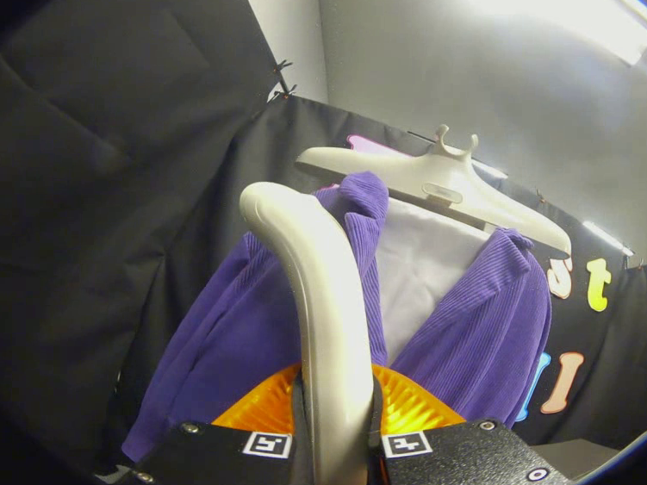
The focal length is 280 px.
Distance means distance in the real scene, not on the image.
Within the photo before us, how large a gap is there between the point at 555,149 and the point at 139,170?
9.212 feet

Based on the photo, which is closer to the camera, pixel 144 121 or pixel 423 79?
pixel 144 121

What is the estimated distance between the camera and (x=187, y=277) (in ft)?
2.207

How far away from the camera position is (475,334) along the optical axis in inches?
8.13

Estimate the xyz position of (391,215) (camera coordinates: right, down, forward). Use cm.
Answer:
(6.9, -3.1, 28.1)

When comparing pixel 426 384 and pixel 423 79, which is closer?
pixel 426 384

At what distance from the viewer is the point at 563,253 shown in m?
0.253

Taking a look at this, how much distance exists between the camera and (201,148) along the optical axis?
75.0cm

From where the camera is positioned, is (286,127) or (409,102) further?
(409,102)

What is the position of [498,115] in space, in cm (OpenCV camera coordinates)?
(144.6, -122.0, 179.8)

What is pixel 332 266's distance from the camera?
0.123 m

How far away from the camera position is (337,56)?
1990 mm

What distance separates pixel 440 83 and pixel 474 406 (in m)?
2.467

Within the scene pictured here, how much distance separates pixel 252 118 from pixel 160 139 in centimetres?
42.6

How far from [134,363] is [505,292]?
0.807 metres

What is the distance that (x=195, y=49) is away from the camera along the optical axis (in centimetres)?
53.2

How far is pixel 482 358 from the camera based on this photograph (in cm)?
19.7

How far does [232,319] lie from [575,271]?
1151 mm

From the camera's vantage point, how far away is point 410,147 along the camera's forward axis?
89.1cm

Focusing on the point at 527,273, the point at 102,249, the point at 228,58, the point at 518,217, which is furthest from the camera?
the point at 228,58

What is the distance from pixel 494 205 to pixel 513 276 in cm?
11.4

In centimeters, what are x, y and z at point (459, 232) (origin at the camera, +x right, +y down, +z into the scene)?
(13.6, -1.2, 25.9)

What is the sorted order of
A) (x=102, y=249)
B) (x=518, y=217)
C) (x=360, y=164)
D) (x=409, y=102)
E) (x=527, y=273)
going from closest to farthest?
1. (x=527, y=273)
2. (x=518, y=217)
3. (x=360, y=164)
4. (x=102, y=249)
5. (x=409, y=102)
